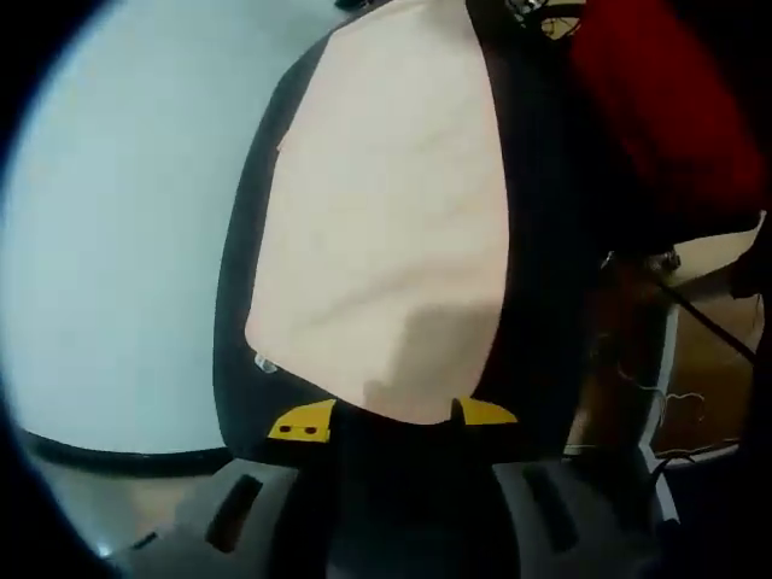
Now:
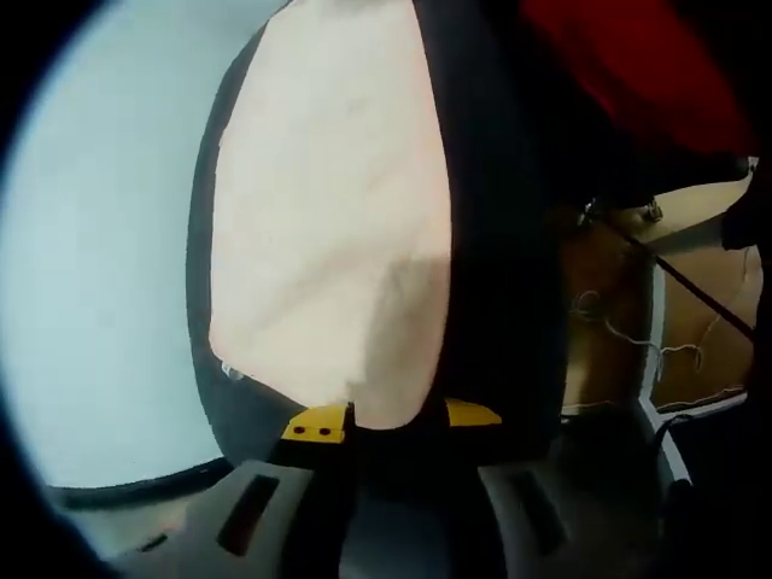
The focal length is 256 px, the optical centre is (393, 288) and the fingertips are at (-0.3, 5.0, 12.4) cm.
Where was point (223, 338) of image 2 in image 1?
[264, 333]
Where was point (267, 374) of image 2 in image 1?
[303, 369]
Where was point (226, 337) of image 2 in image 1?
[267, 332]
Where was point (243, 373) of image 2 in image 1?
[277, 365]
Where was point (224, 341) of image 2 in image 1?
[264, 336]
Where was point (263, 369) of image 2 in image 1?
[299, 364]
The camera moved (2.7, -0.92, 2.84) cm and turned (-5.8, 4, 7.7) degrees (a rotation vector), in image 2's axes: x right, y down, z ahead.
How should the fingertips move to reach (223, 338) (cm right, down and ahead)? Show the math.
In image 1: (264, 333)
Lens distortion: too large to triangulate
Estimated depth ~ 25.7 cm
Right of the camera ~ -20.5 cm
Down from the camera ~ 6.0 cm
From the fingertips = (right, down, depth) - fingertips = (-20.5, 6.0, 25.7) - (-0.3, 5.0, 12.4) = (-20.2, 1.0, 13.3) cm
Is that point where the fingertips would close? no
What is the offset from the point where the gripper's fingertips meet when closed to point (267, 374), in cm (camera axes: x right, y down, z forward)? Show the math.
In image 1: (303, 369)
Lens distortion: too large to triangulate
Estimated depth ~ 19.7 cm
Right of the camera ~ -11.1 cm
Down from the camera ~ 7.6 cm
From the fingertips = (right, down, depth) - fingertips = (-11.1, 7.6, 19.7) - (-0.3, 5.0, 12.4) = (-10.8, 2.6, 7.3) cm
Is that point where the fingertips would close? no
